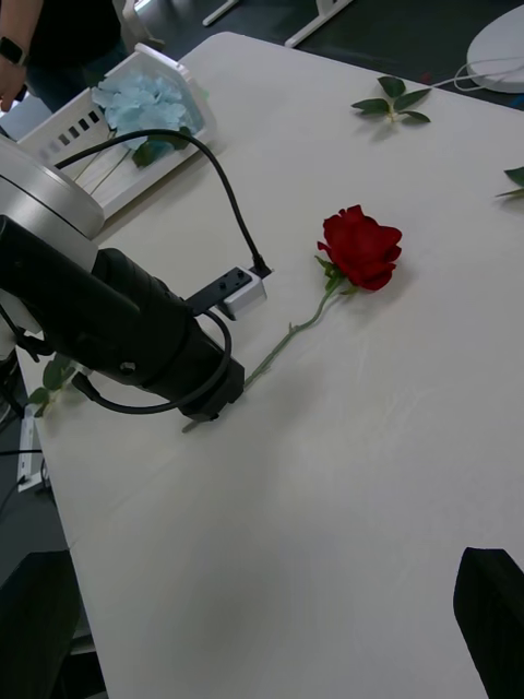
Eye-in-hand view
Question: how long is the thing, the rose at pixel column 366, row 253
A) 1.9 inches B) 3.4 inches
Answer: B

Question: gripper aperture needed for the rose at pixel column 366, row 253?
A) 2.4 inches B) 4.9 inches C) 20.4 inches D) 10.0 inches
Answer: A

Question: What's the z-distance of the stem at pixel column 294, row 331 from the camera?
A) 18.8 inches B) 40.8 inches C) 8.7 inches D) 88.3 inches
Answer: A

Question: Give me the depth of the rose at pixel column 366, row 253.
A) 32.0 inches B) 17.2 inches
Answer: B

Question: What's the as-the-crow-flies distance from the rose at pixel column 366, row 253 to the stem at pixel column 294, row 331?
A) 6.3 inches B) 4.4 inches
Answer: B

